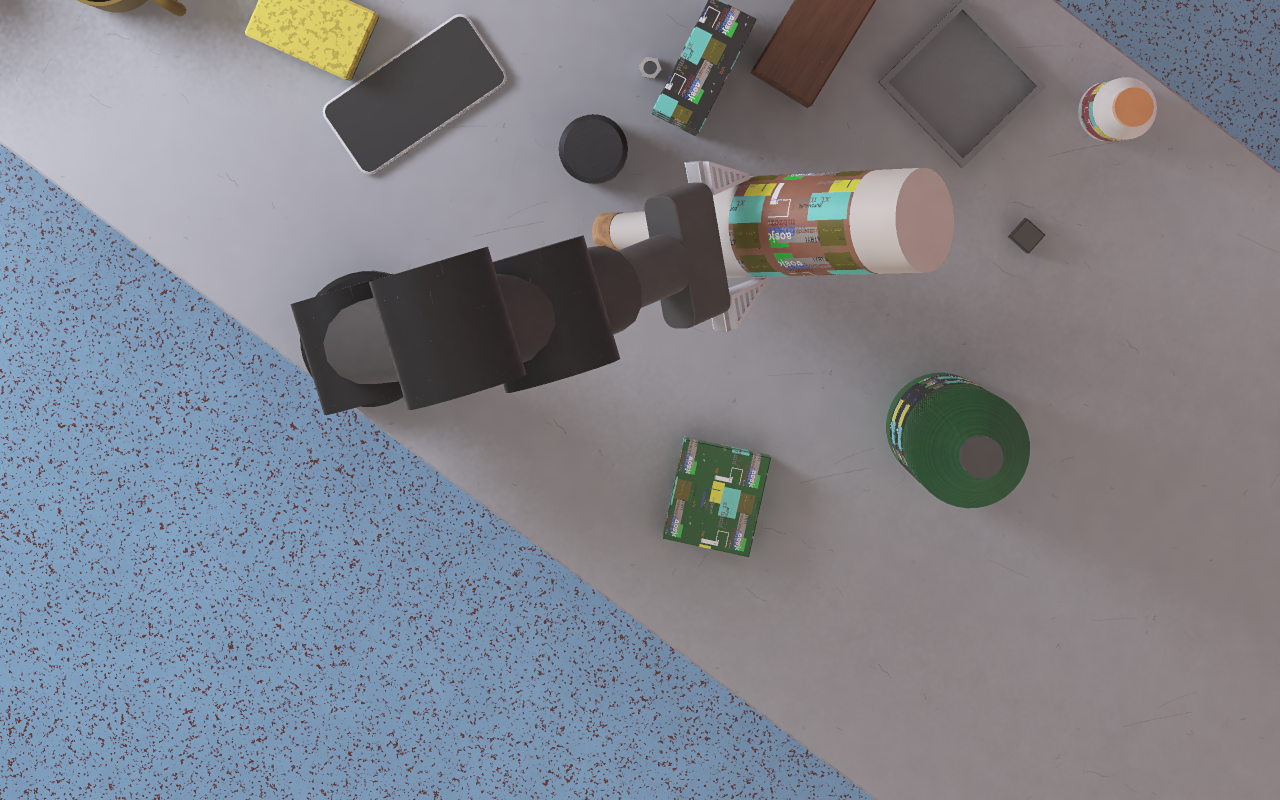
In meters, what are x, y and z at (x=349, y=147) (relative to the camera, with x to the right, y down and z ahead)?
(-0.233, -0.203, 2.580)

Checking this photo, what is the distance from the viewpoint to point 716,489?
2578 millimetres

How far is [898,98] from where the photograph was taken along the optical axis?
2.573 metres

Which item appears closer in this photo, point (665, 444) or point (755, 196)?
point (755, 196)

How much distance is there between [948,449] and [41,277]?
1.254 m

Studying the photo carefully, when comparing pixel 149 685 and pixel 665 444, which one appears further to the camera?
pixel 149 685

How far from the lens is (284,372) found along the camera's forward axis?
3262 mm

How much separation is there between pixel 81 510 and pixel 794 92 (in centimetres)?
107.6

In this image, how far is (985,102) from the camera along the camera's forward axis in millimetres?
2585

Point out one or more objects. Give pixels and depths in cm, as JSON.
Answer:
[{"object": "block", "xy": [1026, 235], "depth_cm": 257.5}, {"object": "sponge", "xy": [316, 31], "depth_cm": 254.6}]

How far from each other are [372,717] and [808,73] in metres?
1.041

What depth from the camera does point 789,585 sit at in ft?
8.571

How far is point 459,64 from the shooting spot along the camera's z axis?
257.6 centimetres

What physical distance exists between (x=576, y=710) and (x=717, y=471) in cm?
76.5

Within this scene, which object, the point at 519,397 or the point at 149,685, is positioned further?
the point at 149,685

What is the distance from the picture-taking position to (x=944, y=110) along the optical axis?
2.586 meters

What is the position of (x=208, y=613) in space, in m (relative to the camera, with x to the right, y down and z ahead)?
(-0.440, 0.218, 3.277)

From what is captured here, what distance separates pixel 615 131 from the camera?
96.65 inches
